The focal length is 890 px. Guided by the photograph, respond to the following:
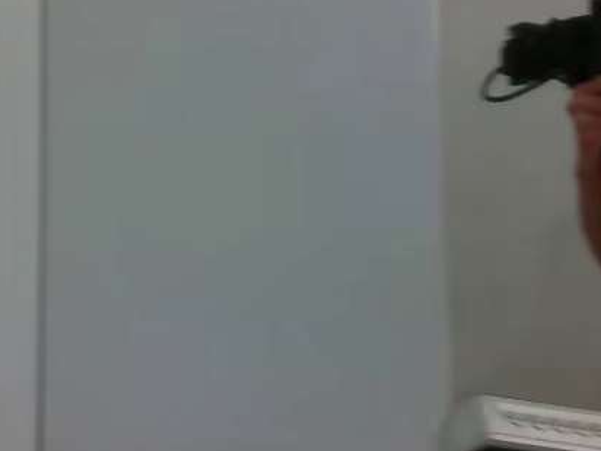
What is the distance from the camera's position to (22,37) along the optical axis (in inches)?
34.74

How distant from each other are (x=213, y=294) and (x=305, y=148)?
17.0 cm

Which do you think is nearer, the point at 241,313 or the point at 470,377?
the point at 241,313

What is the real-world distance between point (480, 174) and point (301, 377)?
1.118 m

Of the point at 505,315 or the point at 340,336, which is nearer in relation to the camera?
the point at 340,336

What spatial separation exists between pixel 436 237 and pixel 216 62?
0.279 m

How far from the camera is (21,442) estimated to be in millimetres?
842

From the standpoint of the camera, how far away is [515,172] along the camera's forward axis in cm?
186.9

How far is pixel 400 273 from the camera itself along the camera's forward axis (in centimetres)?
84.9

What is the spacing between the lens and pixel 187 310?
87.3cm

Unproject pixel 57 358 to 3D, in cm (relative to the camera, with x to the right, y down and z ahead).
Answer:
(-24.4, 13.4, 88.6)

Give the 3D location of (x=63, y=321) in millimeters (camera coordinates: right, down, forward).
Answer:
(-240, 98, 889)

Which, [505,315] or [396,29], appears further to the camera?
[505,315]

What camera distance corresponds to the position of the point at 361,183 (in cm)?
86.1

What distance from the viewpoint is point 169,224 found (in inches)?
34.80

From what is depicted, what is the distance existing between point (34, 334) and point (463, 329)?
1153 mm

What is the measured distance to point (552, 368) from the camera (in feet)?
6.029

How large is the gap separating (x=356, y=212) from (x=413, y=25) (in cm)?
18.9

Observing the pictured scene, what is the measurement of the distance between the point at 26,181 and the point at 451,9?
1.264 m

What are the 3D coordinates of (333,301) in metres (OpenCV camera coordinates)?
(0.031, 0.073, 0.855)

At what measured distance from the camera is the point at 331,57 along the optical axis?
874 millimetres
